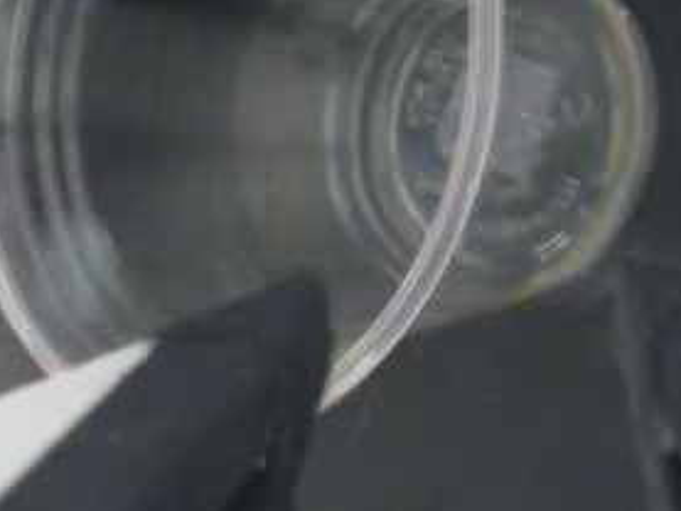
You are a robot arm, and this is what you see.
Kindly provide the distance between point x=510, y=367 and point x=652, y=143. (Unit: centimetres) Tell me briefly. The direct distance between point x=510, y=367 and point x=652, y=143 works out to 4 cm.
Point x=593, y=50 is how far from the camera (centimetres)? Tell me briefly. In this image, the depth of point x=593, y=50 is roughly 24 cm.
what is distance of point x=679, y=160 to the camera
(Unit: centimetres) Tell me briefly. Point x=679, y=160 lies at roughly 23 cm from the camera.
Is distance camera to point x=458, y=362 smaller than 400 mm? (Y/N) Y
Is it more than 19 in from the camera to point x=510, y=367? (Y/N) N
